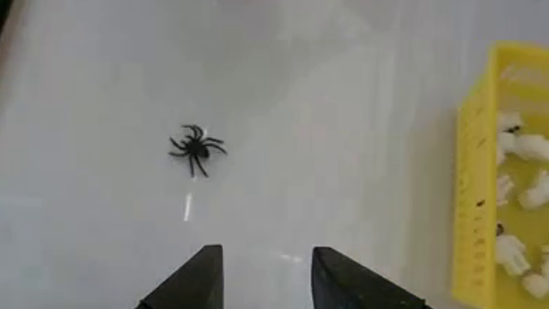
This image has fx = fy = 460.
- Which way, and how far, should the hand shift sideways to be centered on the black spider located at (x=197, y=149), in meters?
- Best guess: 0.029 meters left.
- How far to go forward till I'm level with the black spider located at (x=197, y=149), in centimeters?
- 17.7 centimeters more.
